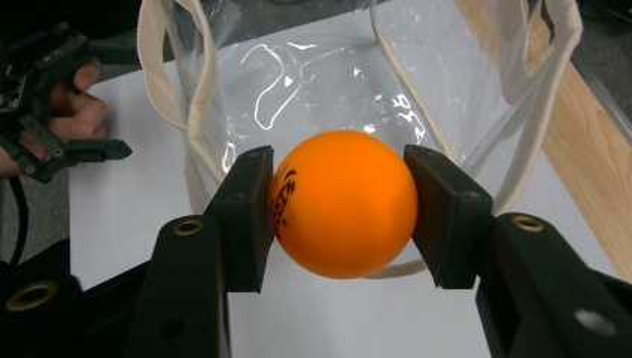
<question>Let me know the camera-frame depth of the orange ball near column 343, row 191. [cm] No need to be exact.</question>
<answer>approx. 8 cm</answer>
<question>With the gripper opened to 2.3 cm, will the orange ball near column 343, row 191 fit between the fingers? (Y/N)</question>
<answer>N</answer>
